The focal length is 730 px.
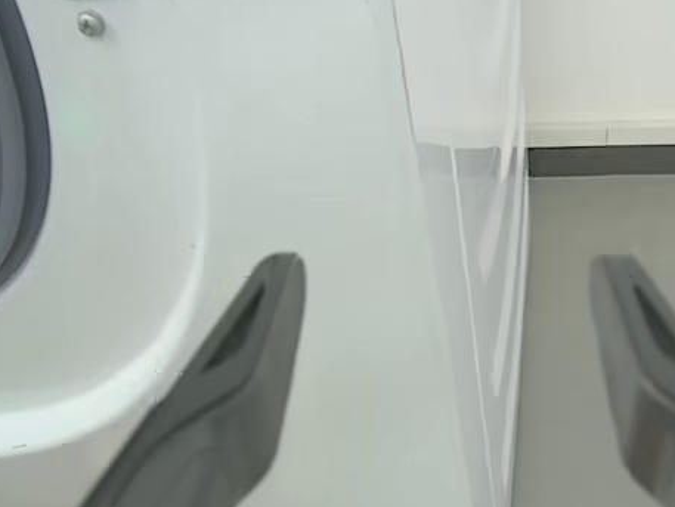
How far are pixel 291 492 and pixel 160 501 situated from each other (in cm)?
30.7

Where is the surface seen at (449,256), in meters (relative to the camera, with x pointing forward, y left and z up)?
(0.265, -0.041, -0.001)

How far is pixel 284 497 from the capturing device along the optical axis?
0.37m

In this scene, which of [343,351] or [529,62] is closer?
[343,351]

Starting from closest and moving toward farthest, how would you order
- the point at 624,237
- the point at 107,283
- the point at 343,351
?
the point at 343,351, the point at 107,283, the point at 624,237

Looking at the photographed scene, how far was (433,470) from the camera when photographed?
0.33 m

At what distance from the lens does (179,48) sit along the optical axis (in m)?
0.22

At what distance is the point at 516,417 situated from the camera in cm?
61.3

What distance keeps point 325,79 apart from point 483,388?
0.21 meters

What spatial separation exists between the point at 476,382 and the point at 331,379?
8.0 cm

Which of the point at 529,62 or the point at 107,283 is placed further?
the point at 529,62

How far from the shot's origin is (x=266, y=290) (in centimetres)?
10.1

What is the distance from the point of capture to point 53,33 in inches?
9.70

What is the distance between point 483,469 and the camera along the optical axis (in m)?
0.37

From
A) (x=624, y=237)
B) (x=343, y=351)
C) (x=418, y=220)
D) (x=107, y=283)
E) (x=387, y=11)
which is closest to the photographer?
(x=387, y=11)

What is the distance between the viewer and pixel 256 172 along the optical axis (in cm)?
23.7

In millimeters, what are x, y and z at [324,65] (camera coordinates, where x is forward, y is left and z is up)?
(205, 4, 53)

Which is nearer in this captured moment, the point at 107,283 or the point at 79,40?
the point at 79,40

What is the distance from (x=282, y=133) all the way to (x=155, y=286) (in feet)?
0.38

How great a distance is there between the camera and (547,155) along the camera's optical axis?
0.87 meters

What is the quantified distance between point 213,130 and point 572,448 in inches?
18.82

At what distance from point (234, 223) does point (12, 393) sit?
0.21 metres

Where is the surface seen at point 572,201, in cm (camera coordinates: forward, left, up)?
(84.3, -28.0, 6.3)
